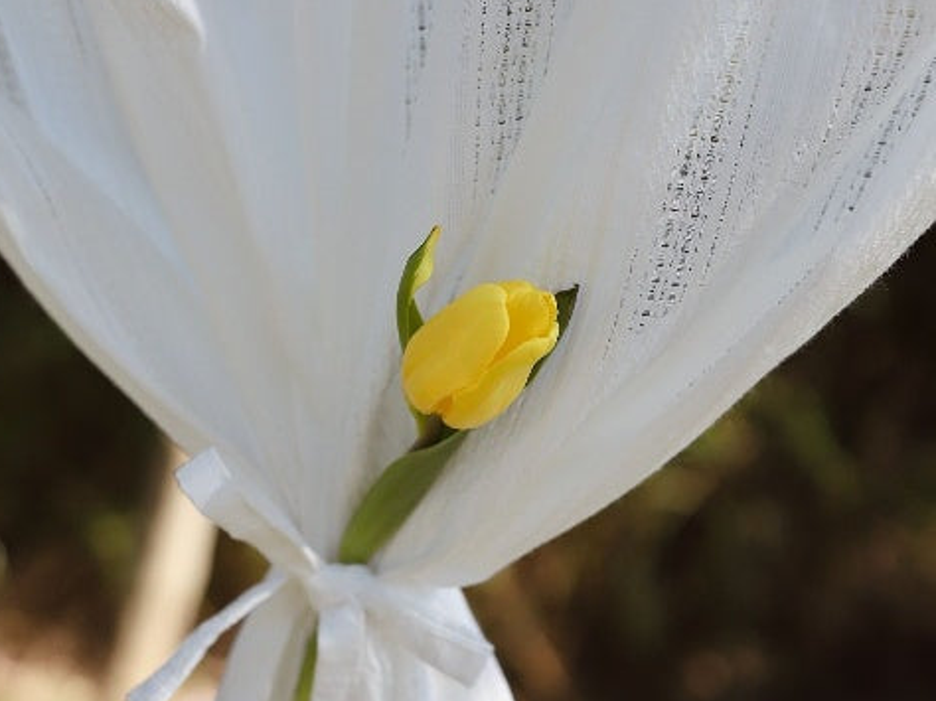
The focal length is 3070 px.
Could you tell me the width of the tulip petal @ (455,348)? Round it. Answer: 1 in.
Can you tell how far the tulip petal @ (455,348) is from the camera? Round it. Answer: 40 in.
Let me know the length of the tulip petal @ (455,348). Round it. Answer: 2 in.
